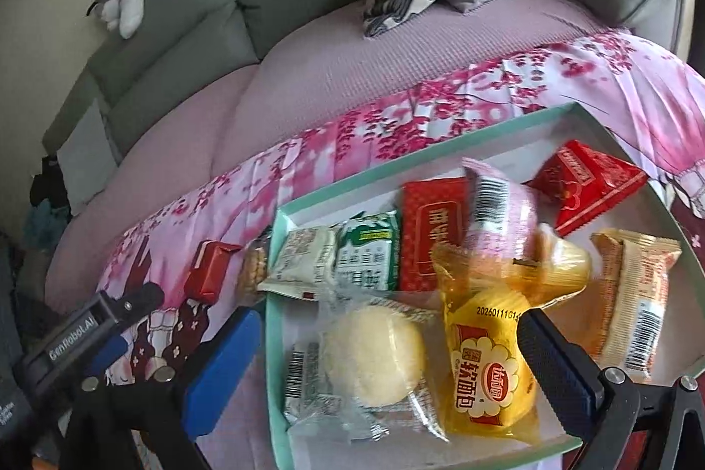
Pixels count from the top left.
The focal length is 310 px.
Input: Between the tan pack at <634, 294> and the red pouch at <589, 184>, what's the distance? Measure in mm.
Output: 73 mm
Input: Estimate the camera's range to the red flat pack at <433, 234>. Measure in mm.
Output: 222 mm
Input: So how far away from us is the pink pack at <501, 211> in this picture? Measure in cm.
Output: 17.5 cm
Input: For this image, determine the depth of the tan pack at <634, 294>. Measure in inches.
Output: 4.7 in
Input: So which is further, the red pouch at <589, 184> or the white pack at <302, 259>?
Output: the white pack
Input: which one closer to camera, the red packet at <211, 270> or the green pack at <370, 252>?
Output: the green pack
